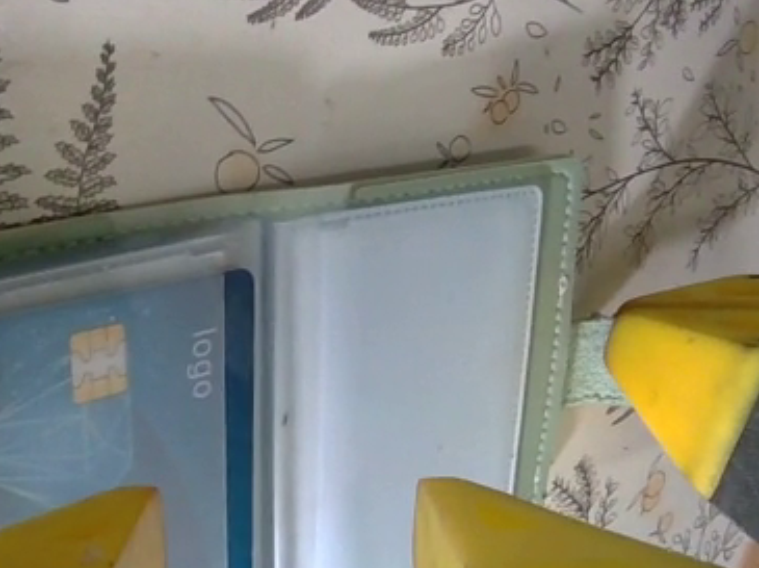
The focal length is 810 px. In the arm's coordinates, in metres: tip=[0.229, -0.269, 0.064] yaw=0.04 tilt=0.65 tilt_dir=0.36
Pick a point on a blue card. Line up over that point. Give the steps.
Blue card: at (71, 423)
Going straight down, the gripper lands at: (141, 399)
Offset right in the picture ≈ -0.011 m
Offset up in the picture ≈ -0.001 m
Picture right, in the arm's axes = (cos(yaw), sin(yaw)) = (cos(0.04), sin(0.04)) = (0.999, 0.040)
Picture up, in the arm's axes = (-sin(yaw), cos(yaw)) = (-0.040, 0.999)
Move = offset right * picture right + offset up * picture up = -0.011 * (0.999, 0.040) + (-0.001) * (-0.040, 0.999) = (-0.011, -0.001) m
Goal = tip + move = (0.229, -0.269) + (-0.011, -0.001) = (0.218, -0.270) m
Length of the move = sqrt((-0.011)^2 + (-0.001)^2) = 0.011 m
Lined up already (within 0.02 m)? 0.011 < 0.02, so yes
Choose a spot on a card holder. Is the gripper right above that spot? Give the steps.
Card holder: at (404, 371)
Going straight down, the gripper lands at: (141, 399)
Offset right in the picture ≈ 0.055 m
Offset up in the picture ≈ -0.011 m, ignoring height (the point only appears above the landing spot because of the viewpoint)
Picture right, in the arm's axes = (cos(yaw), sin(yaw)) = (cos(0.04), sin(0.04)) = (0.999, 0.040)
Picture up, in the arm's axes = (-sin(yaw), cos(yaw)) = (-0.040, 0.999)
Move = offset right * picture right + offset up * picture up = 0.055 * (0.999, 0.040) + (-0.011) * (-0.040, 0.999) = (0.055, -0.009) m
Goal = tip + move = (0.229, -0.269) + (0.055, -0.009) = (0.284, -0.278) m
Length of the move = sqrt(0.055^2 + (-0.009)^2) = 0.056 m
Lined up (within 0.02 m)? 0.056 >= 0.02, so no
